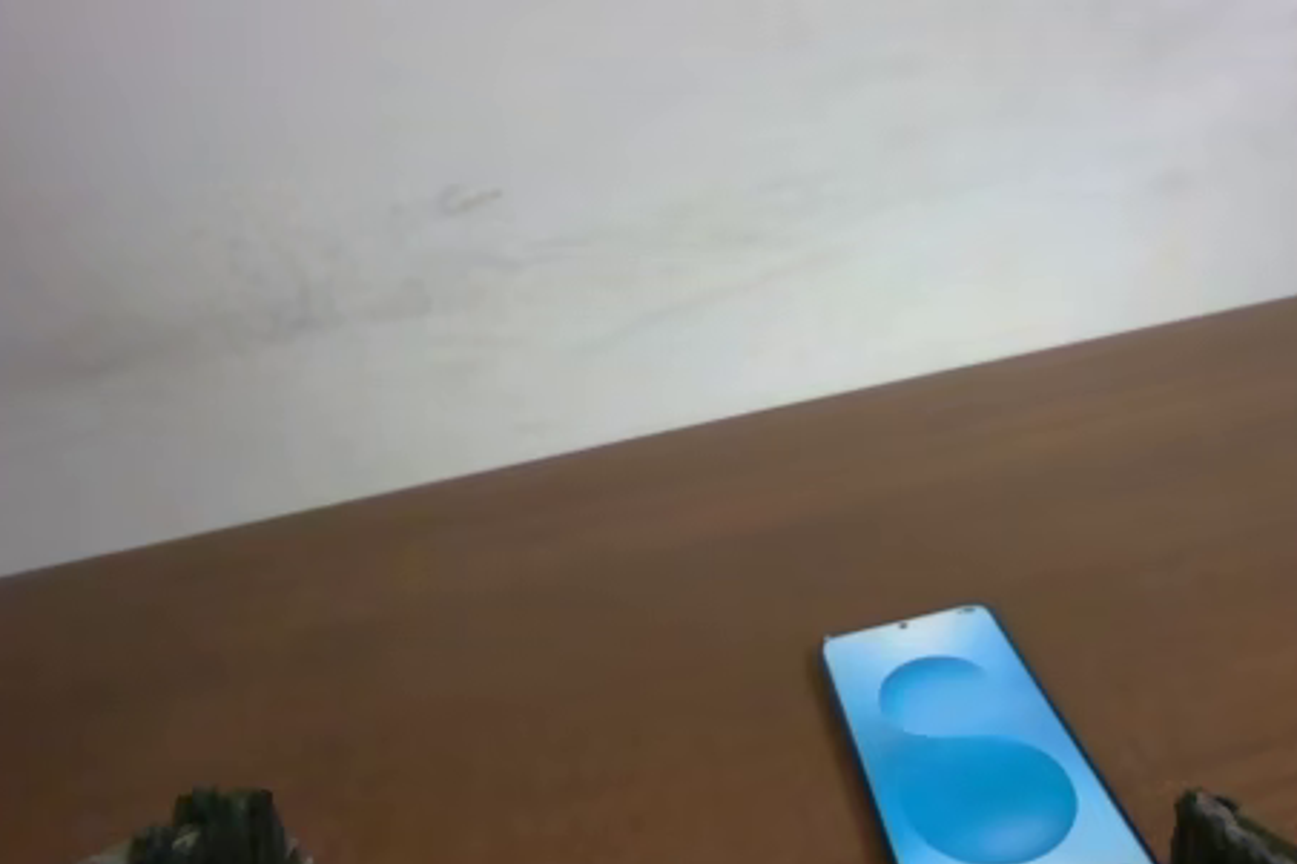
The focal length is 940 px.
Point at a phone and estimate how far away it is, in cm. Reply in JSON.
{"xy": [1020, 856], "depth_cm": 28.8}
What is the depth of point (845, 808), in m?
0.327
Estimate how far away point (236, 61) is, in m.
0.502
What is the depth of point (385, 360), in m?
0.587
